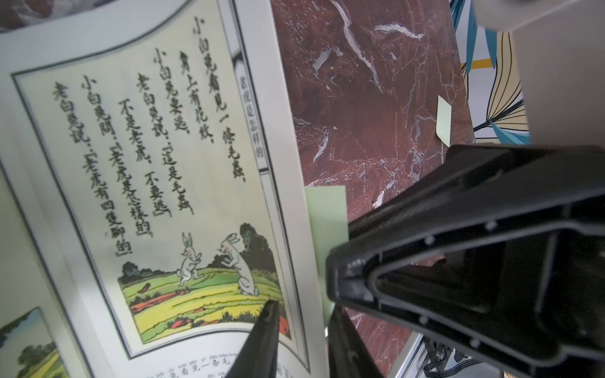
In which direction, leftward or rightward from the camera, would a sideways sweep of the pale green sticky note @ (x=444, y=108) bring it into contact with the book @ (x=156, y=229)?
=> Leftward.
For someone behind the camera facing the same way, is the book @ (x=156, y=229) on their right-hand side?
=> No.
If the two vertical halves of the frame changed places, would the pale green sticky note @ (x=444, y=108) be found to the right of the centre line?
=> No.
